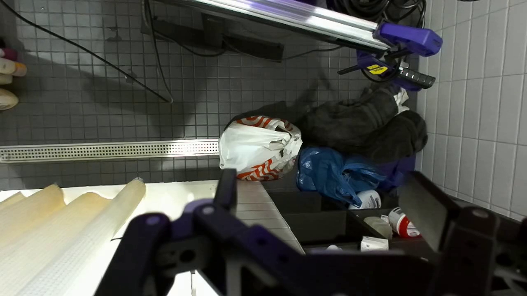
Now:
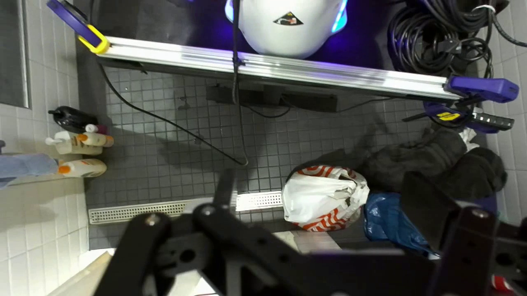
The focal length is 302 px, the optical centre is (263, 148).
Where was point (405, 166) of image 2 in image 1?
[341, 123]
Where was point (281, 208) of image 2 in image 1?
[217, 156]
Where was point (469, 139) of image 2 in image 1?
[402, 102]
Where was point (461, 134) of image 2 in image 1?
[395, 96]
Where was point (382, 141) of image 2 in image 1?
[323, 97]
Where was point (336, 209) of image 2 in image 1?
[270, 160]
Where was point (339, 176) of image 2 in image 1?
[276, 128]
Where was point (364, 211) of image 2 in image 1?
[298, 164]
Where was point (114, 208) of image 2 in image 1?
[29, 146]
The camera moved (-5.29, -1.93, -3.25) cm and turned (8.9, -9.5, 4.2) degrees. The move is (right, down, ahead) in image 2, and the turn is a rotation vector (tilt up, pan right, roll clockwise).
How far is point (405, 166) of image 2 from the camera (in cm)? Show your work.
Same point in image 1: (341, 123)
Lens distortion: small
With the camera's turn undone = (341, 123) rotated by (-8.9, 9.5, -4.2) degrees = (397, 162)
Parallax in x = 397 - 405 = -8 px, too small to triangulate
Estimated depth: about 138.5 cm
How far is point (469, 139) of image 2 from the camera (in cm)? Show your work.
Same point in image 1: (402, 102)
Lens distortion: small
With the camera's turn undone = (402, 102) rotated by (-8.9, 9.5, -4.2) degrees = (463, 134)
Parallax in x = 463 - 469 = -6 px, too small to triangulate
Estimated depth: about 131.5 cm
